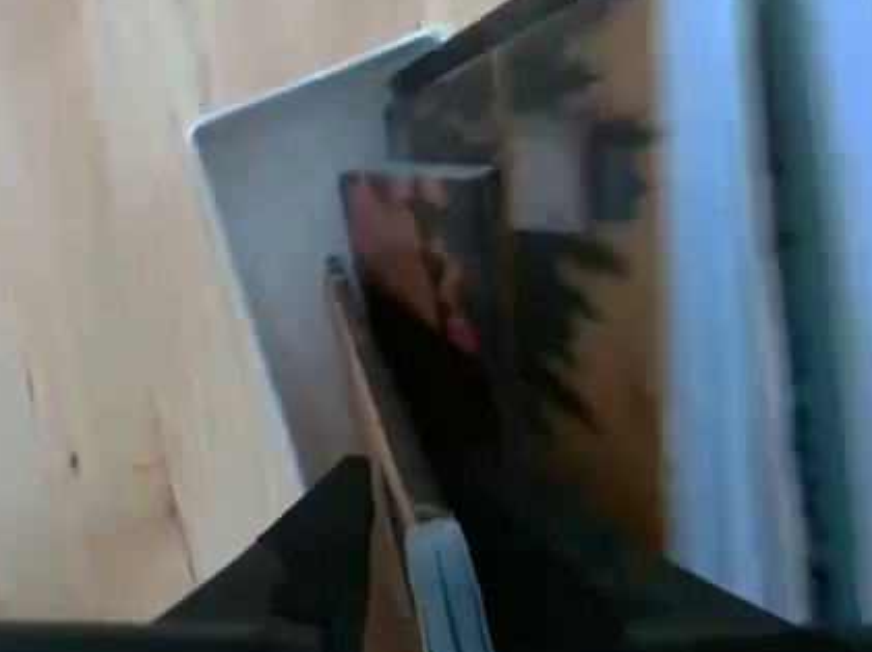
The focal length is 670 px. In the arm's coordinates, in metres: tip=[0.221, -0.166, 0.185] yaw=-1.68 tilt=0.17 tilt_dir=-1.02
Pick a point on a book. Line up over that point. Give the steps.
Book: pixel (398, 454)
Going straight down, the gripper lands at: (416, 478)
Error right in the picture ≈ -0.002 m
Error up in the picture ≈ 0.003 m
Picture right, in the arm's axes = (cos(yaw), sin(yaw)) = (cos(-1.68), sin(-1.68)) = (-0.109, -0.994)
Picture up, in the arm's axes = (-sin(yaw), cos(yaw)) = (0.994, -0.109)
Move = error right × picture right + error up × picture up = -0.002 × (-0.109, -0.994) + 0.003 × (0.994, -0.109) = (0.003, 0.002) m
Goal = tip + move = (0.221, -0.166) + (0.003, 0.002) = (0.224, -0.164) m
Distance to move = √(0.003² + 0.002²) = 0.004 m
Lined up before moving (within 0.02 m)? 0.004 < 0.02, so yes
